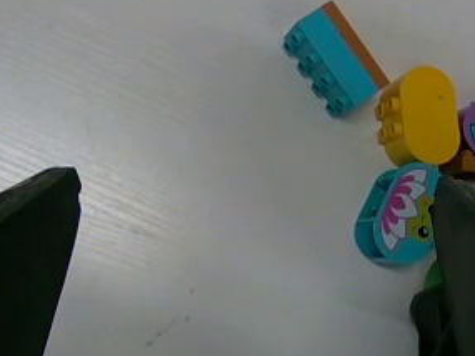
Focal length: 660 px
Would a small pan to the right move the teal-and-brown brick at (332, 57) closer to the edge of the picture? no
Suppose the picture is drawn on a screen starting at its top row. Which shows up first, the yellow rounded brick at (417, 113) or the teal-and-brown brick at (332, 57)? the teal-and-brown brick
In top-left-origin pixel coordinates, would checking whether the y of the yellow rounded brick at (417, 113) exceeds the y of the teal-and-brown brick at (332, 57) return true? yes
Would the yellow rounded brick at (417, 113) survive a crop that discards the right half of the image? no
After the wrist spins the camera 180 degrees about its viewing axis, where does the teal-and-brown brick at (332, 57) appear, left or right? left
